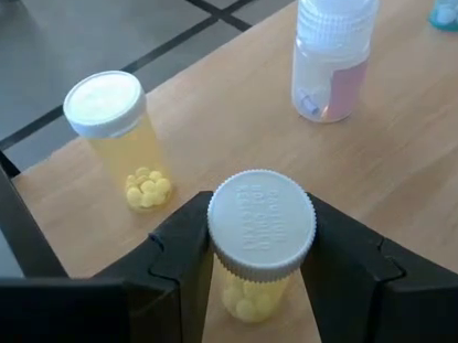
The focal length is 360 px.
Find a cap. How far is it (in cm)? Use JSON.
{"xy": [261, 206], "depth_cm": 8.8}
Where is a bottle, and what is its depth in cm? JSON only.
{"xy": [106, 99], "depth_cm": 12.2}
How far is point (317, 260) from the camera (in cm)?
8.6
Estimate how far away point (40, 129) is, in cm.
159.3
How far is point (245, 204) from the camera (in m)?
0.089
